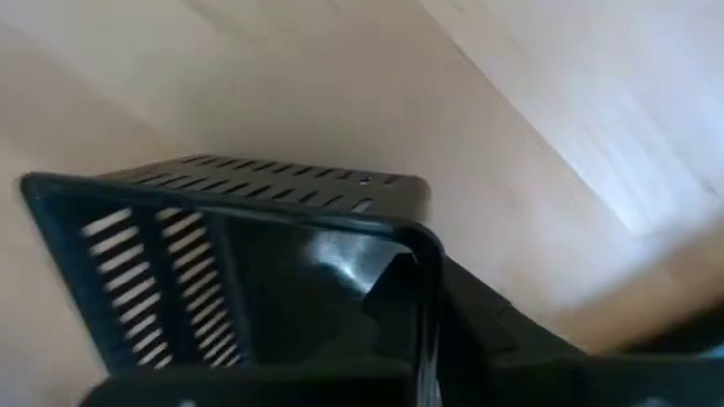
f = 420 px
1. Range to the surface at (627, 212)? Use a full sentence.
The surface at (627, 212) lies at roughly 16.7 centimetres from the camera.
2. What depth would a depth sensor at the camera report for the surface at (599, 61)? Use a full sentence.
The range from the camera to the surface at (599, 61) is 13.9 centimetres.
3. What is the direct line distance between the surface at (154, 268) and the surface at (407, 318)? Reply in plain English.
Straight-line distance, the surface at (154, 268) to the surface at (407, 318): 11.4 centimetres.
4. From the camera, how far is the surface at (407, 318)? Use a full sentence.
The surface at (407, 318) appears at a camera distance of 7.1 centimetres.
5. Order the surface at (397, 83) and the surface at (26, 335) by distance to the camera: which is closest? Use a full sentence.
Between the surface at (397, 83) and the surface at (26, 335), the one closer to the camera is the surface at (397, 83).
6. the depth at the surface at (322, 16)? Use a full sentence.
The distance from the camera to the surface at (322, 16) is 13.8 centimetres.
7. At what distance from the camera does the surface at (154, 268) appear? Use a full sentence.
Seen from the camera, the surface at (154, 268) lies at a depth of 15.2 centimetres.
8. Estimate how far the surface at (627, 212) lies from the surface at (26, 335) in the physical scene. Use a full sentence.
The distance of the surface at (26, 335) from the surface at (627, 212) is about 30.0 centimetres.
